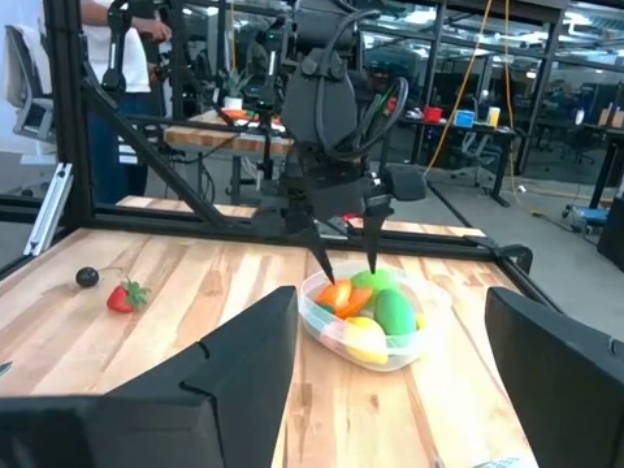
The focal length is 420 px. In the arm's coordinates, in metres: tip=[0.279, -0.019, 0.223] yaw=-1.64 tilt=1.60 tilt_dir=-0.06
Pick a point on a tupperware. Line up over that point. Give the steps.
Tupperware: pixel (365, 323)
Going straight down, the gripper lands: below the image
Error right in the image: about 0.014 m
Error up in the image: about 0.299 m
Image right, in the arm's axes = (cos(yaw), sin(yaw)) = (cos(-1.64), sin(-1.64)) = (-0.069, -0.998)
Image up, in the arm's axes = (-sin(yaw), cos(yaw)) = (0.998, -0.069)
Move = error right * image right + error up * image up = 0.014 * (-0.069, -0.998) + 0.299 * (0.998, -0.069) = (0.297, -0.035) m
New position = tip + move = (0.279, -0.019) + (0.297, -0.035) = (0.576, -0.054) m
Length of the move = sqrt(0.297^2 + (-0.035)^2) = 0.299 m
Lined up already (within 0.02 m)? 0.299 >= 0.02, so no
